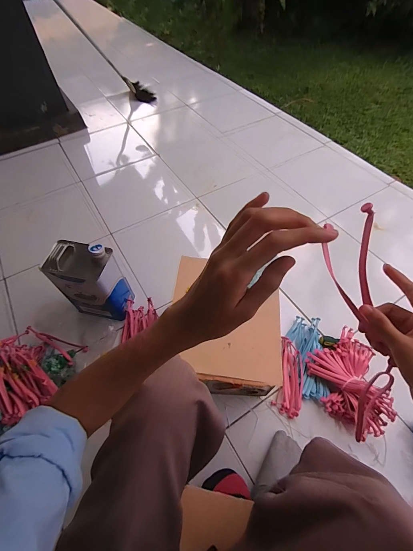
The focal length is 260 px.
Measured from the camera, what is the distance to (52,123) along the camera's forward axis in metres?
1.287

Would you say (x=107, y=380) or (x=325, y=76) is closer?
(x=107, y=380)

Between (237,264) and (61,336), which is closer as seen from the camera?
(237,264)

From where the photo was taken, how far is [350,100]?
194.1cm

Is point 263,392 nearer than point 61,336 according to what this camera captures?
Yes

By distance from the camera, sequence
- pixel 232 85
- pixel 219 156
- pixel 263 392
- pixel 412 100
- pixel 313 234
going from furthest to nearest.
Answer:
pixel 412 100
pixel 232 85
pixel 219 156
pixel 263 392
pixel 313 234

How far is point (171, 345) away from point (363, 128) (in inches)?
85.19

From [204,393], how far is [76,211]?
44.11 inches

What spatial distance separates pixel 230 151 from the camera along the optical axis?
1203 mm

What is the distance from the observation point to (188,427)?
1.144 ft

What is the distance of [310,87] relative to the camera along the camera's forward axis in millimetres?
2041

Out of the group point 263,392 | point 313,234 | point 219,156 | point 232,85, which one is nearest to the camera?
point 313,234

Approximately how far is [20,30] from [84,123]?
1.287 ft

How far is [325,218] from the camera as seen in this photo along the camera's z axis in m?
1.036

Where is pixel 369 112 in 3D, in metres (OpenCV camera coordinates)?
(1.178, -1.172, 1.865)

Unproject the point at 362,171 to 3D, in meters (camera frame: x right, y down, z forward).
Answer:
(0.720, -0.480, 1.192)

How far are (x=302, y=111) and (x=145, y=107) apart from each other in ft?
3.656

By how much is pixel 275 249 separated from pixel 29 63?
1576mm

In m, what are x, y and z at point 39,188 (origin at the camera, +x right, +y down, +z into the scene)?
(-0.846, -0.440, 1.314)

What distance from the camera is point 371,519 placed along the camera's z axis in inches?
10.69

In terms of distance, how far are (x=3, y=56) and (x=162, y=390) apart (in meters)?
1.533

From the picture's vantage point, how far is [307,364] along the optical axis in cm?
71.5

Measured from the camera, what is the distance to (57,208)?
1.138 m
